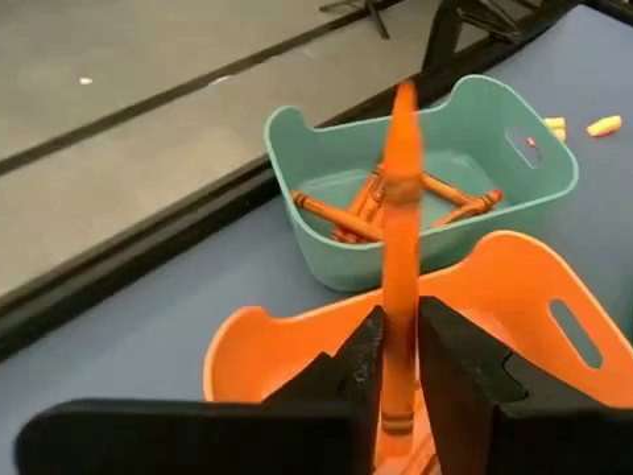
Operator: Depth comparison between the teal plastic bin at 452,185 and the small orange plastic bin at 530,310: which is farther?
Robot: The teal plastic bin is farther.
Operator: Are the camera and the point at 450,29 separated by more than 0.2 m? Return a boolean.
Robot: True
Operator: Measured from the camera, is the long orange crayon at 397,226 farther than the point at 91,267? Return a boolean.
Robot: False
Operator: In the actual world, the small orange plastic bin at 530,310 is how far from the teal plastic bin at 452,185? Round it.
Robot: I'd say 0.11 m.
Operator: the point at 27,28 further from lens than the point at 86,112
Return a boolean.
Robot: True
